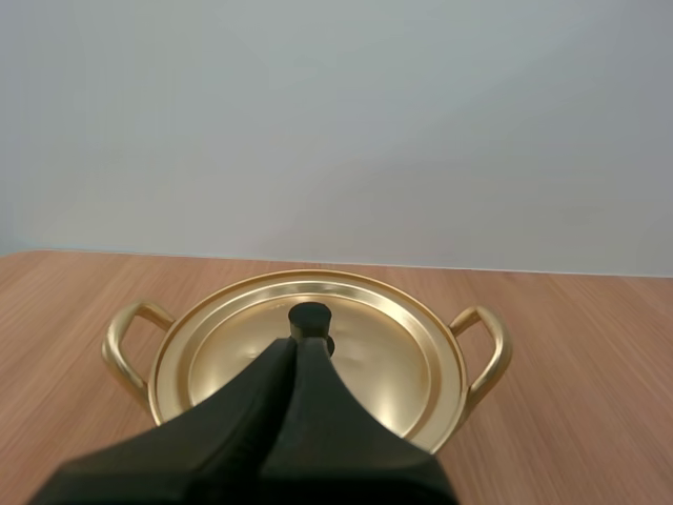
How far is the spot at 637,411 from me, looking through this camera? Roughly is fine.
11 in
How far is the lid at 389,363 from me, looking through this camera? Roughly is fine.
9 in
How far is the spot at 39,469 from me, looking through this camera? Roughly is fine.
9 in
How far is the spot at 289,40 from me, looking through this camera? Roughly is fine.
13 in
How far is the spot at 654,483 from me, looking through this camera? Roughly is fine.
10 in
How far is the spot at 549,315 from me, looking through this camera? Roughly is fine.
15 in
